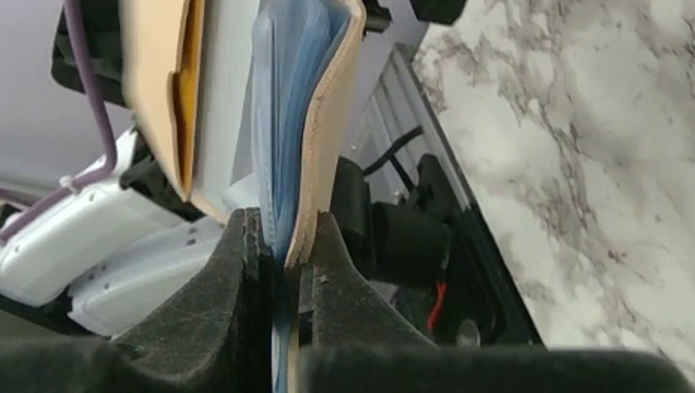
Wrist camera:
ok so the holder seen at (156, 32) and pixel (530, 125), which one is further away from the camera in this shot Pixel (530, 125).
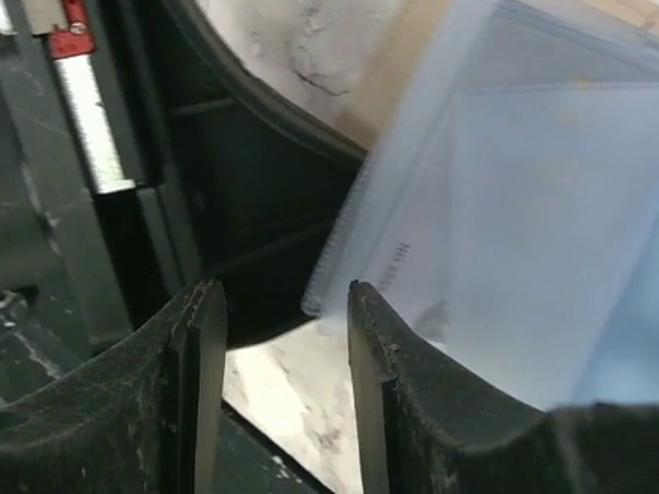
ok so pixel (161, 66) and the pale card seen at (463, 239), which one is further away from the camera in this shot The pale card seen at (463, 239).
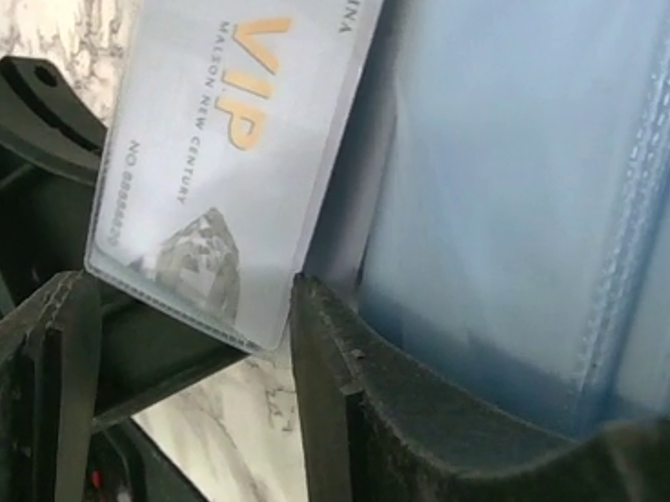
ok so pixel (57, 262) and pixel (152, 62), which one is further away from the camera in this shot Pixel (57, 262).
